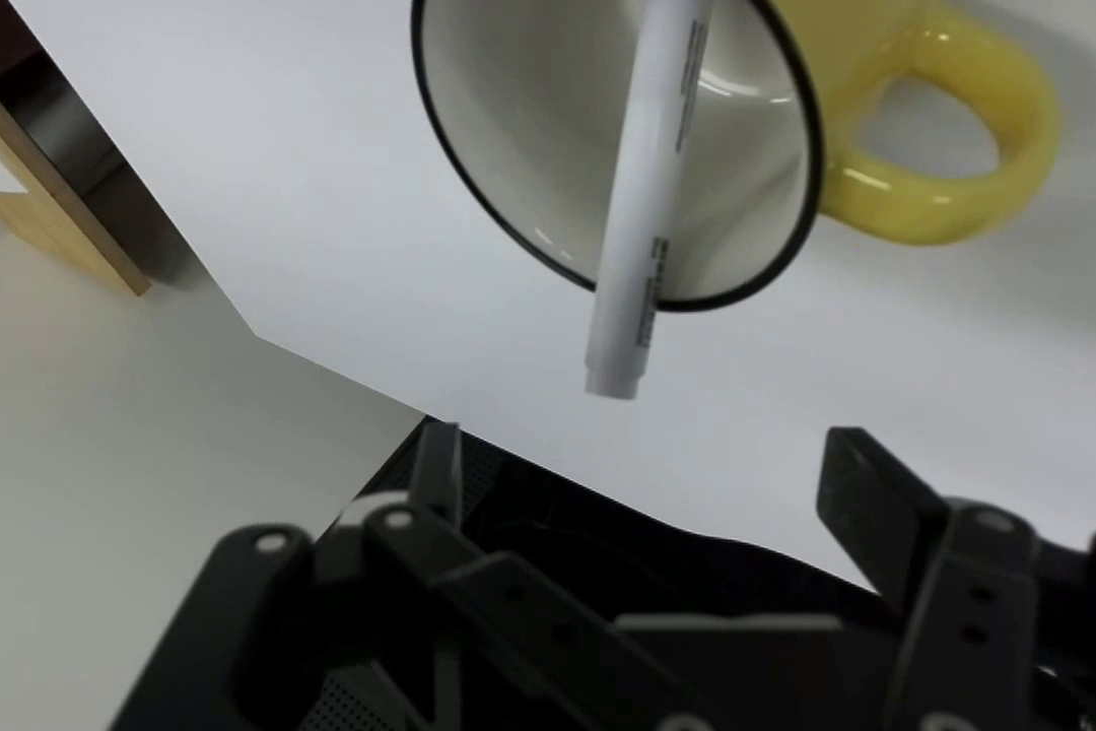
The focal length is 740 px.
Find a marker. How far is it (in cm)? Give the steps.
Pixel: (649, 167)
Edges: (611, 190), (676, 201)
Apparent size = √((676 - 611)² + (201 - 190)²) = 66 px
Actual size ≈ 1.6 cm
Distance = focal length · actual size / apparent size = 740 · 1.6 / 66 = 17.9 cm
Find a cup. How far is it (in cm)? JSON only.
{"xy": [533, 132], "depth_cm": 20.3}
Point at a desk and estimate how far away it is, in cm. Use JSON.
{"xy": [62, 223], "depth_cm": 113.7}
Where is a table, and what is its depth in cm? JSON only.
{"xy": [299, 194], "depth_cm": 46.5}
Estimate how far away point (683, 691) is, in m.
0.075
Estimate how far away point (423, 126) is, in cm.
33.6
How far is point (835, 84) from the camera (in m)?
0.138
